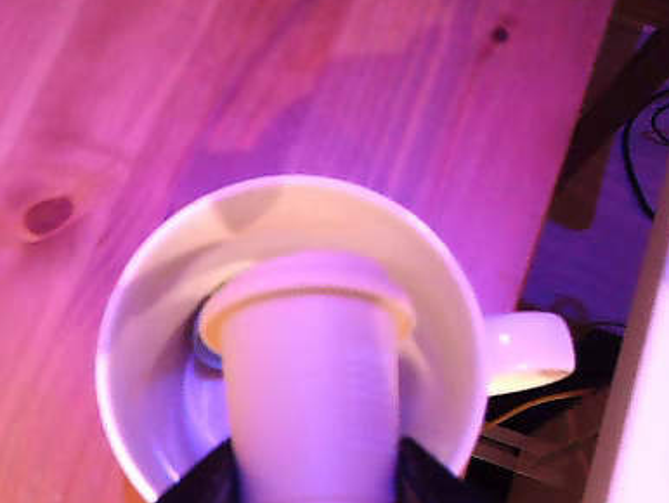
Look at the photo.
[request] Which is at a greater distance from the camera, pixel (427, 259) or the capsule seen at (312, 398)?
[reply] Pixel (427, 259)
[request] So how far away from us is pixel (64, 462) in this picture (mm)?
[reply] Approx. 224 millimeters
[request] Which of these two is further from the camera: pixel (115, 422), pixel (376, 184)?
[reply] Pixel (376, 184)
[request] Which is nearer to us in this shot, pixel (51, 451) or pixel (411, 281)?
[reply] Pixel (411, 281)
